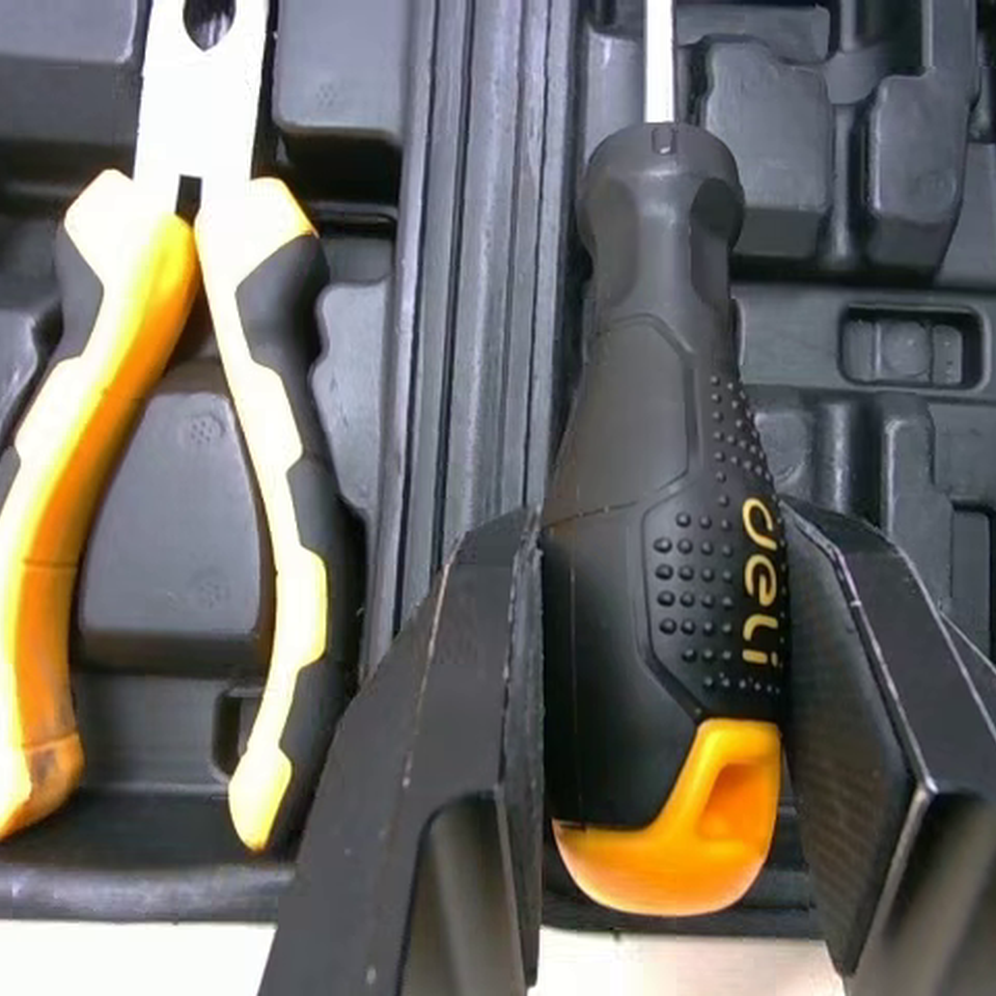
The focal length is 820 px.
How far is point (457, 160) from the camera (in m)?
0.121
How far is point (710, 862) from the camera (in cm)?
7.5
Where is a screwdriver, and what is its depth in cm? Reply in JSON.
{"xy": [652, 416], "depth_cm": 8.5}
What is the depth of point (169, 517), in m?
0.123
